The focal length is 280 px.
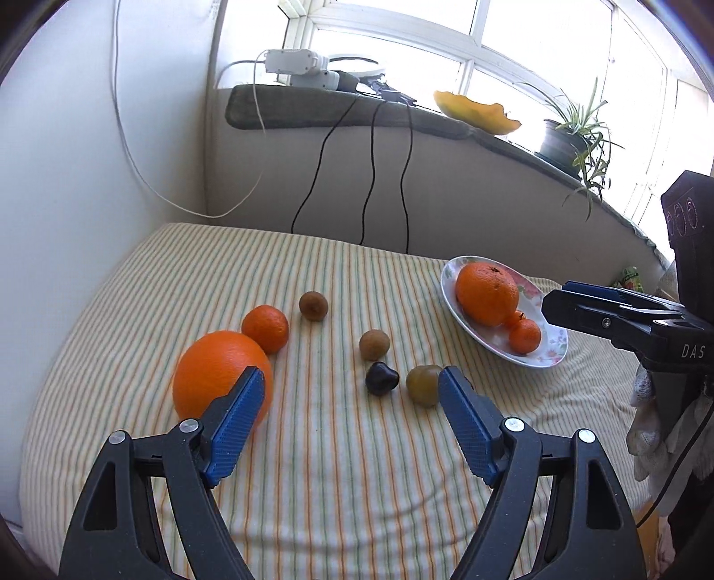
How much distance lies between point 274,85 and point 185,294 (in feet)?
1.203

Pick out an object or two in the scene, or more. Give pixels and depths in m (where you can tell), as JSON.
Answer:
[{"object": "dark cherry", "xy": [382, 379], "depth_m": 0.197}, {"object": "mandarin", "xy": [266, 327], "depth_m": 0.197}, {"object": "potted plant", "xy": [567, 138]}, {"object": "green fruit", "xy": [424, 385], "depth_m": 0.194}, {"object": "yellow melon rind", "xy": [473, 111], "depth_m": 0.373}, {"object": "padded sill", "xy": [402, 111], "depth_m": 0.371}]

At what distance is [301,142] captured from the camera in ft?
1.311

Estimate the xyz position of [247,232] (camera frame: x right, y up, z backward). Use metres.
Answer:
(-0.136, 0.084, -0.335)

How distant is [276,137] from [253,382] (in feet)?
1.409

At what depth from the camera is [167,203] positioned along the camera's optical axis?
0.332 metres

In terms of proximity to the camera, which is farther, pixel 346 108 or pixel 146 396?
pixel 346 108

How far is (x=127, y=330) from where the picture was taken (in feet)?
0.623

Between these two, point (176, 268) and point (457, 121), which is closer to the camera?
point (176, 268)

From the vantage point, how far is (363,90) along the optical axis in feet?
1.476

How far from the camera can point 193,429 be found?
6.7 centimetres

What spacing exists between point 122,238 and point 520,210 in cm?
69.5

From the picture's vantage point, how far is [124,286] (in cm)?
22.3

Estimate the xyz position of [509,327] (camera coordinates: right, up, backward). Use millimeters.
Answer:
(175, -35, -266)

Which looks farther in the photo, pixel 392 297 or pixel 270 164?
pixel 270 164

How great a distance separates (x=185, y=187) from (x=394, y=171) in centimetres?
36.2

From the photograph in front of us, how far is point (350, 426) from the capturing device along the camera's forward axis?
180mm

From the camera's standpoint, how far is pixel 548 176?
425mm
